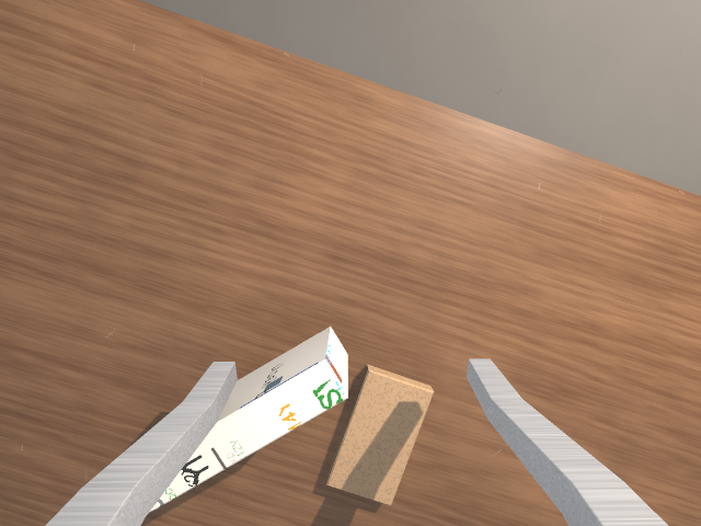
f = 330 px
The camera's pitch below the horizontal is 86°.
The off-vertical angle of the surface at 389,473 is 90°.
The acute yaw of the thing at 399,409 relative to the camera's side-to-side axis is 71°.
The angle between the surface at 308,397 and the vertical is 90°.
